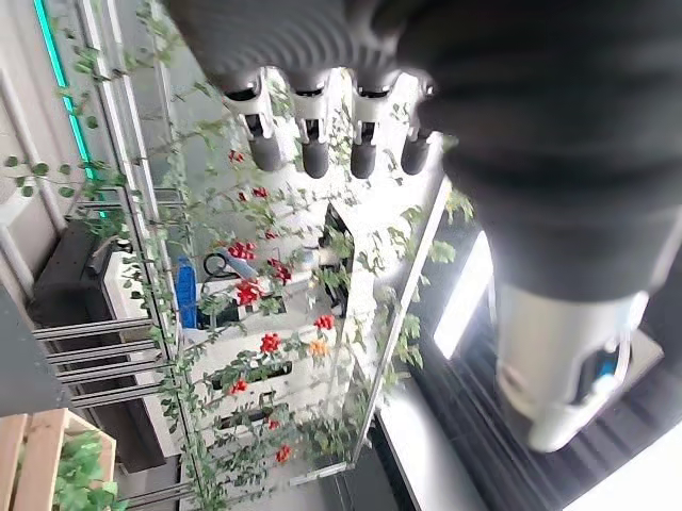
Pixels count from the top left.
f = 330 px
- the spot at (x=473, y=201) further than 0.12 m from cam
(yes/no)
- No.
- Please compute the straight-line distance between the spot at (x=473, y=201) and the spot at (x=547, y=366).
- 0.037 m.
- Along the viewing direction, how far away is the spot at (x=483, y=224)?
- 0.065 m.
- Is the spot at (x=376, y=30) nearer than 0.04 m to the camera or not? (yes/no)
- No.
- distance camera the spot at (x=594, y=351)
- 0.064 m.
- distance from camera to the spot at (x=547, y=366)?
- 0.068 m.
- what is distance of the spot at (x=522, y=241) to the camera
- 0.059 m.
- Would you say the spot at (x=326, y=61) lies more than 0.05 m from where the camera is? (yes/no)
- Yes.
